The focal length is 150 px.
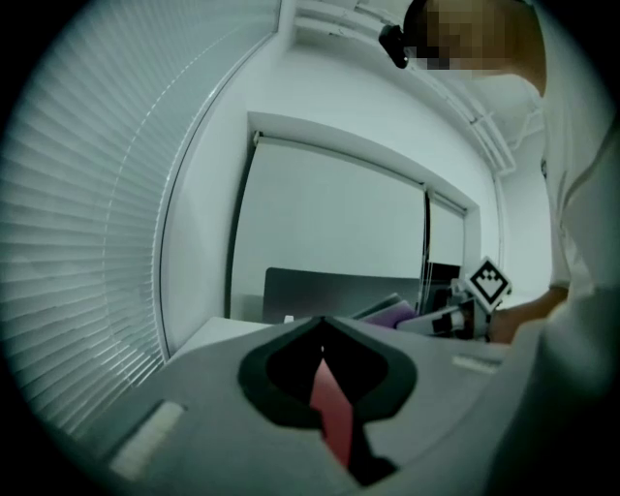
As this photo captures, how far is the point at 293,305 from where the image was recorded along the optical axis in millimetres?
587

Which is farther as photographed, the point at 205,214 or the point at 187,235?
the point at 205,214

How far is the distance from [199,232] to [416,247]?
1.272 metres

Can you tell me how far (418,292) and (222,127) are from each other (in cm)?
124.3

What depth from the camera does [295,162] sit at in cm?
77.2

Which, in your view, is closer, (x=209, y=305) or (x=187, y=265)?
(x=187, y=265)

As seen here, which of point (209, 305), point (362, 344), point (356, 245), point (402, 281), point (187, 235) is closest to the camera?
point (362, 344)

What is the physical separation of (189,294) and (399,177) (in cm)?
137.0

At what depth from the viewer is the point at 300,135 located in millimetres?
745

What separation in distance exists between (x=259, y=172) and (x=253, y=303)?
70.6 cm

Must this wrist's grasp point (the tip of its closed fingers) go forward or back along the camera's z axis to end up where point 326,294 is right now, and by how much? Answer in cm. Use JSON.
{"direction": "forward", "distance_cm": 50.8}

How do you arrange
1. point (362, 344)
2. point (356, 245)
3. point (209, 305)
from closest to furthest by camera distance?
point (362, 344), point (209, 305), point (356, 245)

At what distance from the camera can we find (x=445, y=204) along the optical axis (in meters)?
1.110

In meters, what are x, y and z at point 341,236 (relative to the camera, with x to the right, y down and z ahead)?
(0.150, -0.059, 0.822)

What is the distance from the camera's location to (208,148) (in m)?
0.386

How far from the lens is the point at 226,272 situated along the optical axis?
72.2 centimetres

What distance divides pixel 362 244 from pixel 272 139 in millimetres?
834

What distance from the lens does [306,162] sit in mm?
786

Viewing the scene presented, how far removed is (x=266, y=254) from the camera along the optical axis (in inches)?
28.75

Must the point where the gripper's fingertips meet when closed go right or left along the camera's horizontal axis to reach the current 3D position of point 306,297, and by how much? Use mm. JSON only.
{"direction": "left", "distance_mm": 44}

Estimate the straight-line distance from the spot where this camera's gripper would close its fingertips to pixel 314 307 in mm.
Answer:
540

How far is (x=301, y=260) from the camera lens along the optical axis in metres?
0.770

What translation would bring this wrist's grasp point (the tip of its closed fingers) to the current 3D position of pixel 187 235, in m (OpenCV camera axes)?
(-0.417, -0.089, 0.271)

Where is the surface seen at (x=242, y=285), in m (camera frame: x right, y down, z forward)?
(-0.374, 0.197, 0.696)

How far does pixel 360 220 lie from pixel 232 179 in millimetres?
742

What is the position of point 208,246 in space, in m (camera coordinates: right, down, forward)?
(-0.439, -0.002, 0.527)

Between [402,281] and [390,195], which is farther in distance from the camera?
[390,195]
